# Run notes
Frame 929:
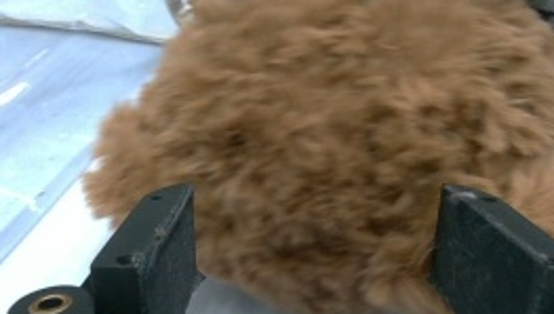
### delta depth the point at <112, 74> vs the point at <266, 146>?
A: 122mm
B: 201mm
B

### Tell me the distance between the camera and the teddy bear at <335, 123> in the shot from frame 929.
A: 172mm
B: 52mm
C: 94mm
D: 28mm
C

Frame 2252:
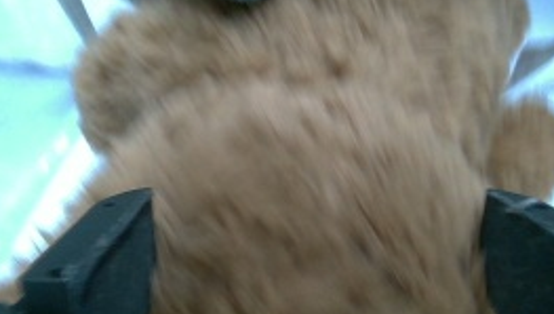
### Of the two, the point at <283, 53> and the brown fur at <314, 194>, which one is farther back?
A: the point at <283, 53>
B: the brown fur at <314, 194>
A

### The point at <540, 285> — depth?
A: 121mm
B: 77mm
B

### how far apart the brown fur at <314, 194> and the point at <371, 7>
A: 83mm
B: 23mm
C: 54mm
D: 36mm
A

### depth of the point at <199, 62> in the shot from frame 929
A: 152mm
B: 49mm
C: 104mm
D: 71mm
C

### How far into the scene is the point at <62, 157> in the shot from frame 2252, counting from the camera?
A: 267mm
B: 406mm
A

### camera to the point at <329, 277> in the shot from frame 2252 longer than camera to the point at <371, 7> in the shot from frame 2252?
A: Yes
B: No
B

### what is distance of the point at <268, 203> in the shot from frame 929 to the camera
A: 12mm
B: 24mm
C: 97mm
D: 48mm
C

